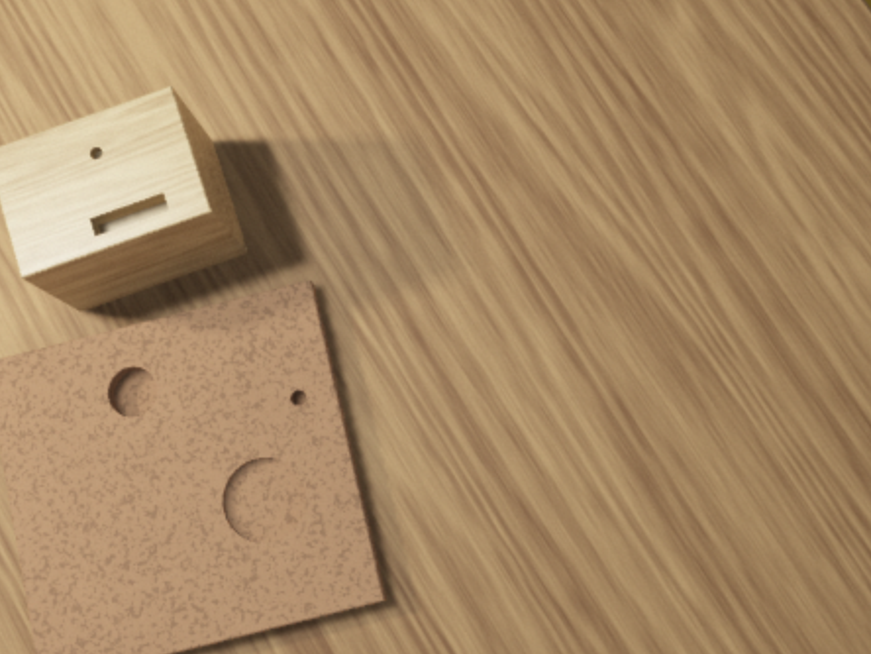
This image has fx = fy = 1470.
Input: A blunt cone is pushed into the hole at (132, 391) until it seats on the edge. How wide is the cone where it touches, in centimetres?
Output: 2
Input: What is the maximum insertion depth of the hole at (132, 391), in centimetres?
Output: 1
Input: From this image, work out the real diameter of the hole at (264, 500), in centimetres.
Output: 3
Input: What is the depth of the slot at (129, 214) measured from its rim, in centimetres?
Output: 1
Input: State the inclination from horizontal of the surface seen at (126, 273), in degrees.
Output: 90
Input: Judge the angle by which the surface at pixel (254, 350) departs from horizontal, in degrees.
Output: 0
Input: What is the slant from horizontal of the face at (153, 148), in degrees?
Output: 0
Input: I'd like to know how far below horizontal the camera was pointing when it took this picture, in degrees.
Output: 80
